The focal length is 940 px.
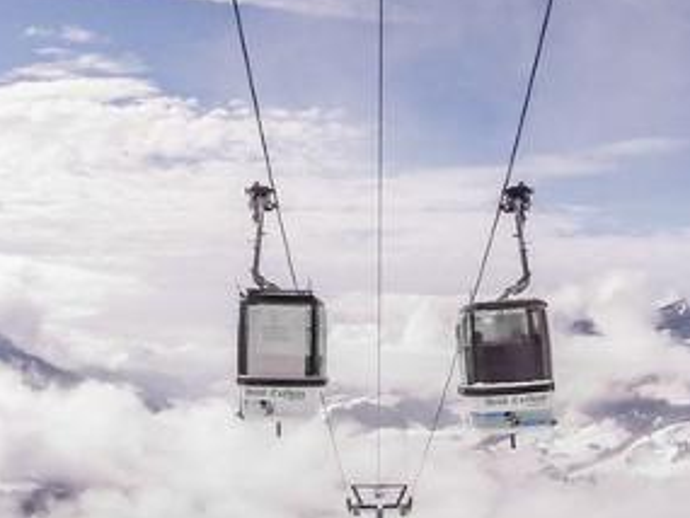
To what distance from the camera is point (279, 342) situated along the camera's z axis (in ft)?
56.1

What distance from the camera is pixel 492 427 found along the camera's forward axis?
1742 centimetres

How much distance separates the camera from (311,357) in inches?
669

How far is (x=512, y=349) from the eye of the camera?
664 inches

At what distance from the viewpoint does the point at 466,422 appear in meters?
17.9

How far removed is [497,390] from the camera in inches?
665

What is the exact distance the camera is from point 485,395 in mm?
16906

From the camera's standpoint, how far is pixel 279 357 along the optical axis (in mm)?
17077

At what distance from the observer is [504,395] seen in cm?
1692
